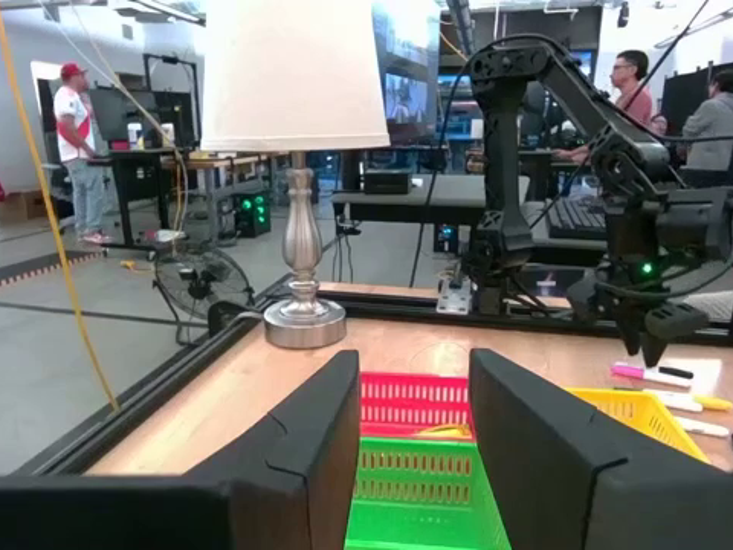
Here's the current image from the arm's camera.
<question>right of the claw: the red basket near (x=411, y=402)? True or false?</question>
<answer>true</answer>
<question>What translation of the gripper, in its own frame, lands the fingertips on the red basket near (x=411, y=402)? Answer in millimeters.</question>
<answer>It's 41 millimeters right, 251 millimeters down and 361 millimeters forward in the gripper's frame.</answer>
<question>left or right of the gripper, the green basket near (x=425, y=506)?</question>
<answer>right</answer>
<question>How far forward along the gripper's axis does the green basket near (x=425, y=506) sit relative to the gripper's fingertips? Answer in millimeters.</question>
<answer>Around 225 millimeters forward.</answer>
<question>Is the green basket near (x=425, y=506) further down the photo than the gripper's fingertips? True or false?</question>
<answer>True.</answer>
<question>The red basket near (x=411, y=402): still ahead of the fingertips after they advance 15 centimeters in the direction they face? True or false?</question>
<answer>true</answer>
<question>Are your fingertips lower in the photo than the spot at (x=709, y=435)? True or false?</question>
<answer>False.</answer>
